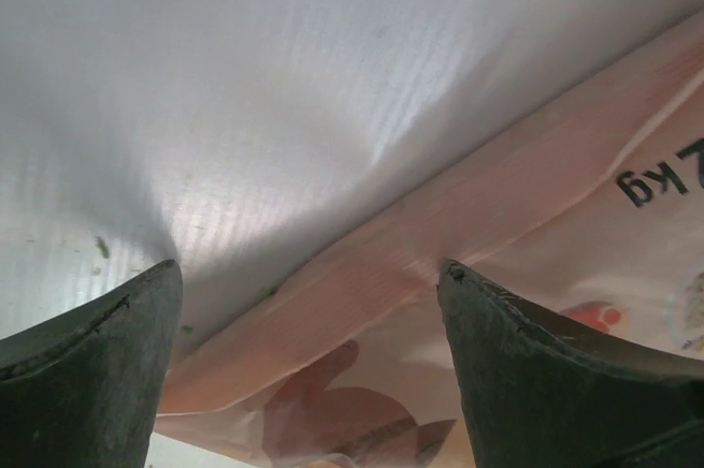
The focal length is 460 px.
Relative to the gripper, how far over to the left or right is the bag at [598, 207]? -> Right by 9.1 centimeters.
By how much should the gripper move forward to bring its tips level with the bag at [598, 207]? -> 1.1 centimeters.
